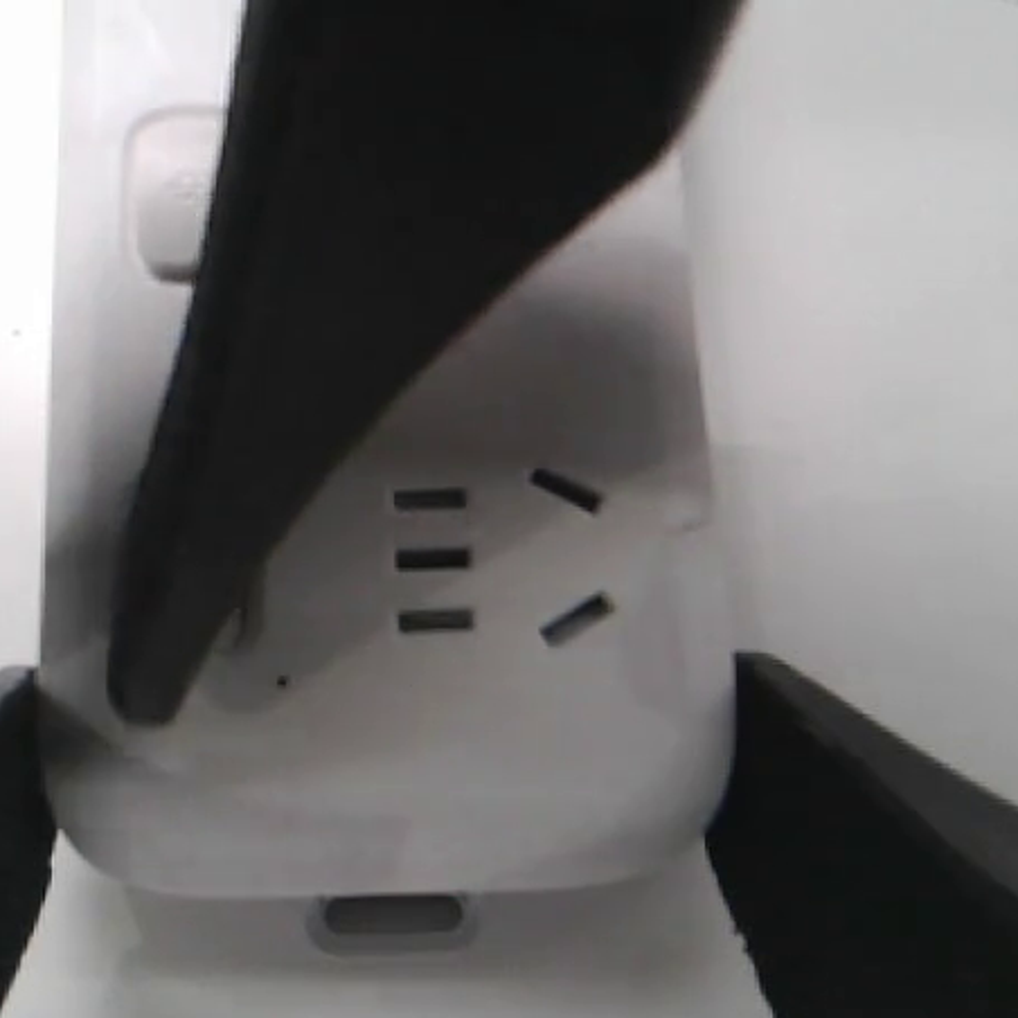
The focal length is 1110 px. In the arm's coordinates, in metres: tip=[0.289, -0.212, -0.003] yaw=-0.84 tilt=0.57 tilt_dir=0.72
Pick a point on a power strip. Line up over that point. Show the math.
Power strip: pixel (399, 769)
Where the gripper would land: (387, 786)
Offset right in the image ≈ 0.001 m
Offset up in the image ≈ 0.003 m
Image right, in the arm's axes = (cos(yaw), sin(yaw)) = (cos(-0.84), sin(-0.84)) = (0.667, -0.745)
Image up, in the arm's axes = (-sin(yaw), cos(yaw)) = (0.745, 0.667)
Move = offset right × image right + offset up × image up = 0.001 × (0.667, -0.745) + 0.003 × (0.745, 0.667) = (0.003, 0.001) m
New position = tip + move = (0.289, -0.212) + (0.003, 0.001) = (0.292, -0.211) m
Distance to move = √(0.003² + 0.001²) = 0.003 m
Lined up already (within 0.02 m)? 0.003 < 0.02, so yes
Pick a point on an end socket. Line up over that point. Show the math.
End socket: pixel (478, 552)
Where the gripper would land: (387, 786)
Offset right in the image ≈ 0.009 m
Offset up in the image ≈ 0.024 m
Image right, in the arm's axes = (cos(yaw), sin(yaw)) = (cos(-0.84), sin(-0.84)) = (0.667, -0.745)
Image up, in the arm's axes = (-sin(yaw), cos(yaw)) = (0.745, 0.667)
Move = offset right × image right + offset up × image up = 0.009 × (0.667, -0.745) + 0.024 × (0.745, 0.667) = (0.024, 0.009) m
New position = tip + move = (0.289, -0.212) + (0.024, 0.009) = (0.313, -0.203) m
Distance to move = √(0.024² + 0.009²) = 0.026 m
Lined up already (within 0.02 m)? 0.026 ≥ 0.02, so no
